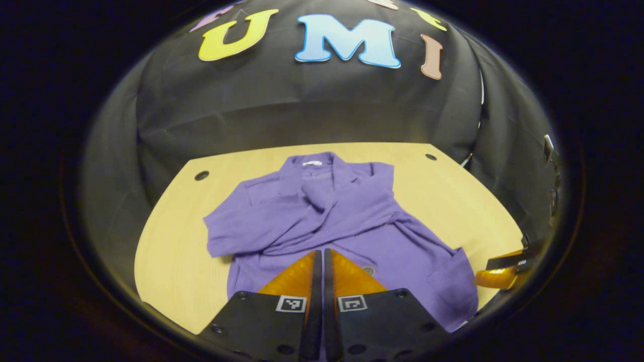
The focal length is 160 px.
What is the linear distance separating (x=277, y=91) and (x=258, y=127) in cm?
17.2

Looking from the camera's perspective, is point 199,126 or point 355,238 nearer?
point 355,238

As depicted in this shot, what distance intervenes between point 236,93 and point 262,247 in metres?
0.578

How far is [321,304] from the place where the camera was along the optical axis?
0.205ft

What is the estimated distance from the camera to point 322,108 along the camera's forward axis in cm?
52.8

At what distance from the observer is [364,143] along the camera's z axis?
0.622 metres

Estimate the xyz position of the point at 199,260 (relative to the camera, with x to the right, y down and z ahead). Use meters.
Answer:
(-0.228, 0.158, 0.205)

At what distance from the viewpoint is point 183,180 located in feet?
1.343

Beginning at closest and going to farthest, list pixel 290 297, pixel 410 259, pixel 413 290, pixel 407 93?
pixel 290 297 < pixel 413 290 < pixel 410 259 < pixel 407 93

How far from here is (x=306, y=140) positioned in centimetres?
60.6

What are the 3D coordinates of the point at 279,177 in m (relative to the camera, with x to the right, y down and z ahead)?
(-0.104, -0.023, 0.389)

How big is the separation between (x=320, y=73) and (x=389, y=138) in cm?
41.6

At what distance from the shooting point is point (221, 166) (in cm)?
47.9

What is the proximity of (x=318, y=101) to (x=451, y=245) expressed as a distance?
0.626 meters

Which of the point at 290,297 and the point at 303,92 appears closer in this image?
the point at 290,297

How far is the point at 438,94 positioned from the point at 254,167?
2.743 ft

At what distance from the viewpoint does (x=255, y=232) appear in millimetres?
234

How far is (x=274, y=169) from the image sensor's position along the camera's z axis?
1.515 ft

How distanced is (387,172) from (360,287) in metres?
0.348

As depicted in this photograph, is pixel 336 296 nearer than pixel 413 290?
Yes

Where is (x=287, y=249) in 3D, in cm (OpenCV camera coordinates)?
(-5.5, 11.4, 23.2)

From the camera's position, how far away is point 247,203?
1.012ft

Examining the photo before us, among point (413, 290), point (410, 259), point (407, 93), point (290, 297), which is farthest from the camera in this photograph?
point (407, 93)
